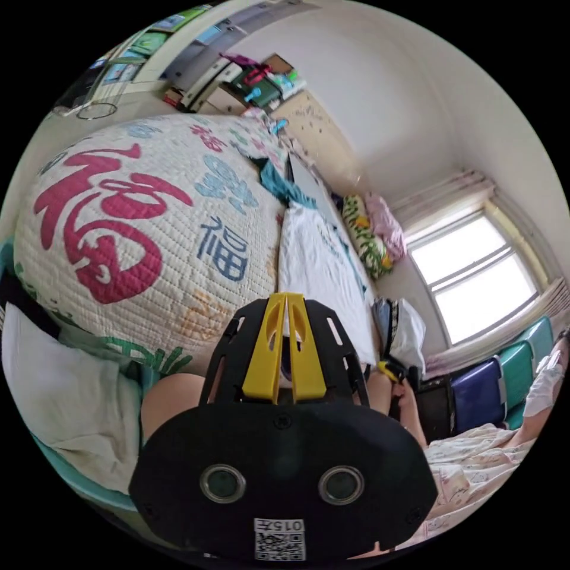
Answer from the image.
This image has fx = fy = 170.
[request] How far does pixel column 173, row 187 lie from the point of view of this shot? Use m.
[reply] ~0.229 m
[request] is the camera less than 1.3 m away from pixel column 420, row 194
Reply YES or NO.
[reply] NO
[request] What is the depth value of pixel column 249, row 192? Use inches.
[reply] ~18.8 in
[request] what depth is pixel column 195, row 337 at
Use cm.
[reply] ~26.6 cm
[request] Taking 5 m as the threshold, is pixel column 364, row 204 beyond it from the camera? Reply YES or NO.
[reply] NO
